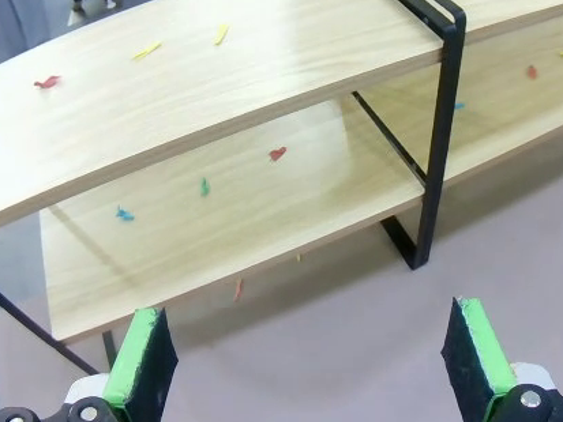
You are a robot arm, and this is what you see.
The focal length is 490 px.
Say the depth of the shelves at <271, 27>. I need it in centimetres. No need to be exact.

38 centimetres

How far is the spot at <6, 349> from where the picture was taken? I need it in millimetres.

610 millimetres

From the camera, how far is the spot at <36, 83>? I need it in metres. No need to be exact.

0.38 metres

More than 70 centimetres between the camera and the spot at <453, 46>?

No

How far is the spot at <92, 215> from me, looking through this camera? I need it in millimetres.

527 millimetres

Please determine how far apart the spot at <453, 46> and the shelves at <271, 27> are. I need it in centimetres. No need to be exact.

14 centimetres

